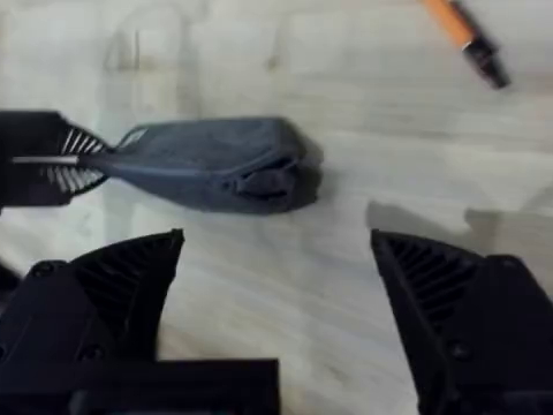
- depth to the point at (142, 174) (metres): 0.33
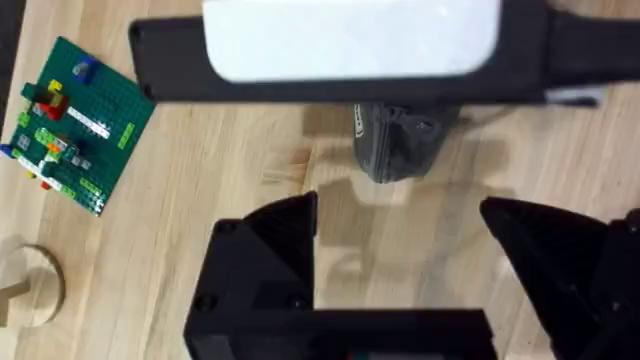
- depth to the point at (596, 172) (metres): 0.32
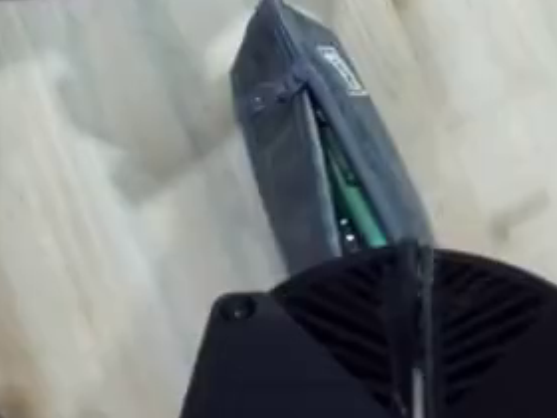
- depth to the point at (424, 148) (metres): 0.47
